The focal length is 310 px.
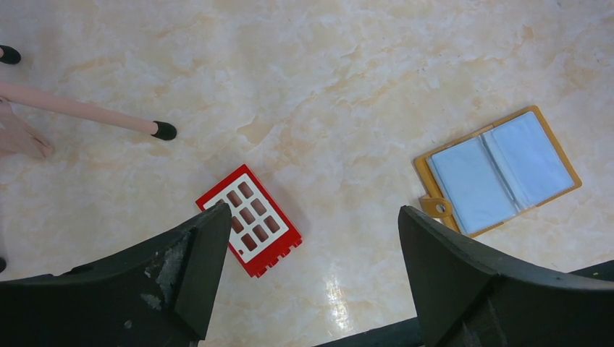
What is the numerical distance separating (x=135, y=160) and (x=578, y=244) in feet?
1.650

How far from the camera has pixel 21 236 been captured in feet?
1.123

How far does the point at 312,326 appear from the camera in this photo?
0.328 meters

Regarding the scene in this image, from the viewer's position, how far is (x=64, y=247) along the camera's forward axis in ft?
1.117

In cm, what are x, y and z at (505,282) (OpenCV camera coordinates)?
(4.1, 2.3, 6.6)

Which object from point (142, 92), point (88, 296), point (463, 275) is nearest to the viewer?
point (88, 296)

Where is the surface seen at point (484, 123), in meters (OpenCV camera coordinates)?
(0.200, -0.058, 0.360)

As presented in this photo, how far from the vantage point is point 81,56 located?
0.373 meters

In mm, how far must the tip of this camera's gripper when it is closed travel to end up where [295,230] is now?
169

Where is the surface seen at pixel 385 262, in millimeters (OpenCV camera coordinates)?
(79, 96, 338)

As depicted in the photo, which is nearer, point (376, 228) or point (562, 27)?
point (376, 228)

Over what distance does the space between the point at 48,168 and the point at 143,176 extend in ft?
0.365

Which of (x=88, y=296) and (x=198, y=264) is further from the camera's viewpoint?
(x=198, y=264)

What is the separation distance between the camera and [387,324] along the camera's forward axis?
1.077 ft

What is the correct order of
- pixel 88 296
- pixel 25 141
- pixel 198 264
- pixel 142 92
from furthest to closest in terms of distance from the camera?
pixel 142 92 → pixel 25 141 → pixel 198 264 → pixel 88 296

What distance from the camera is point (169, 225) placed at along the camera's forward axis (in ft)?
1.128

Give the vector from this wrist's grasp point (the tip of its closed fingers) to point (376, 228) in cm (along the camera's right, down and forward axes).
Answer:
(7.1, 4.1, 19.4)

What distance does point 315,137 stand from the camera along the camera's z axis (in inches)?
14.10

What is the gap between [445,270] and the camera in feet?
0.310

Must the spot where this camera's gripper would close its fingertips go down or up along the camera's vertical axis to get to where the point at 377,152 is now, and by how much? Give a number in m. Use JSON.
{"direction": "up", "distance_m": 0.043}

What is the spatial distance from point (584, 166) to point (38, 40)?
2.173 feet

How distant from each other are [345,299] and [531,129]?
0.920ft

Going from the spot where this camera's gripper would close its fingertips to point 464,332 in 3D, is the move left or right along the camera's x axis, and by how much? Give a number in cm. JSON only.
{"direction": "right", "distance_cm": 4.1}

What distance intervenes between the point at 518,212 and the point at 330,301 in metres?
0.225

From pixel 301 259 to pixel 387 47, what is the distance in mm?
268

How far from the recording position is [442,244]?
9.7cm

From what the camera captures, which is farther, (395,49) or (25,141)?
(395,49)
